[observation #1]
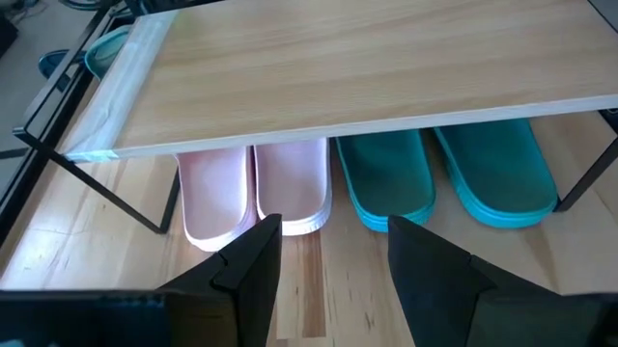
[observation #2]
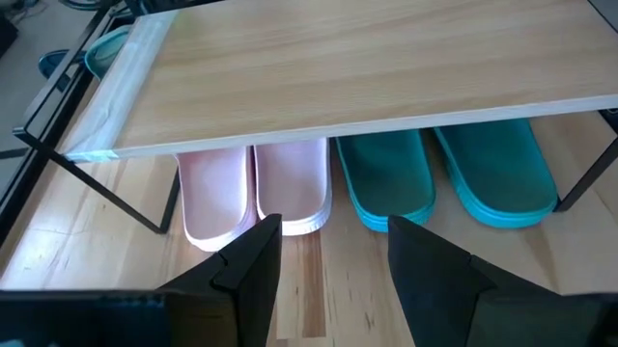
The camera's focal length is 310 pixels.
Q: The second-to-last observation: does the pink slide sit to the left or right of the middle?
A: Left
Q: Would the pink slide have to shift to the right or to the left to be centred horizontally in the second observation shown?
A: Right
